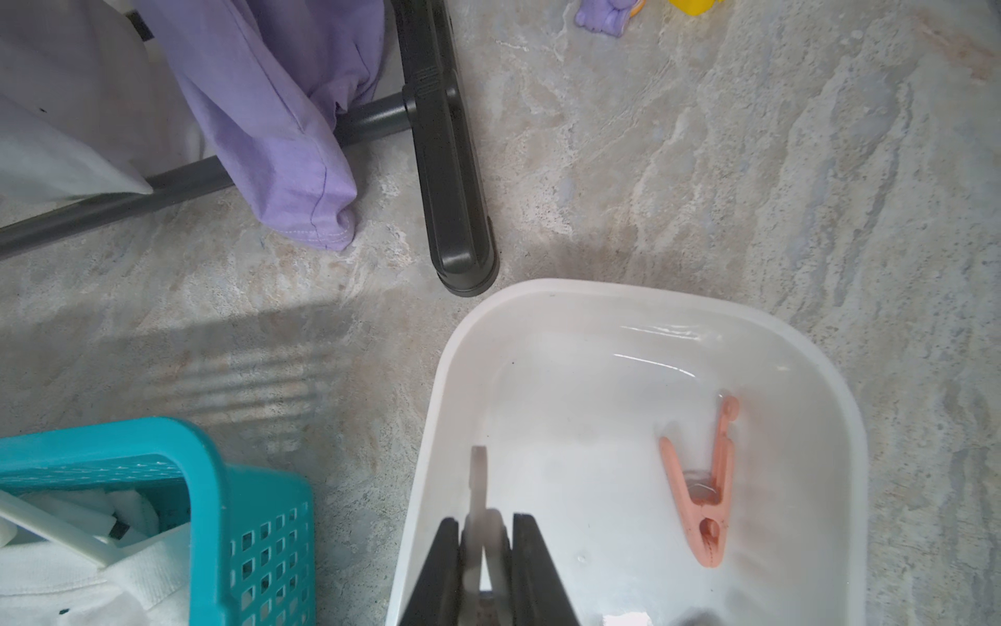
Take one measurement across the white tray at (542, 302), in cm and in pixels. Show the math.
Actual span ≈ 17.0 cm
Edges: (420, 452), (866, 452)
Span in pixels = 866 − 420 = 446 px
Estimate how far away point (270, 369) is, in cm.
25.1
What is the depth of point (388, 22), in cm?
26.7
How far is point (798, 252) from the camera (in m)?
0.201
